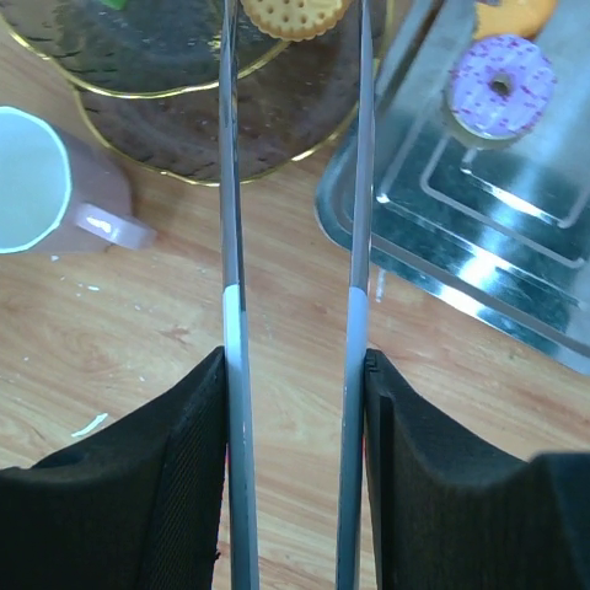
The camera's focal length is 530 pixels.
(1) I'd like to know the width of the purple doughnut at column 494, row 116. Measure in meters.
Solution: That'd be about 0.065 m.
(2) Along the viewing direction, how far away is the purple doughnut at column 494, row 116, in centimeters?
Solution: Maybe 34.9 cm.
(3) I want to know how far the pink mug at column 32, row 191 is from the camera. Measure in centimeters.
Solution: 33.9 cm.
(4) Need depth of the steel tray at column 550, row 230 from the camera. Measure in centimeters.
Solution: The depth is 37.8 cm.
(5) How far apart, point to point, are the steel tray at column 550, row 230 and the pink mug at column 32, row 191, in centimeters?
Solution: Estimated: 35.3 cm.
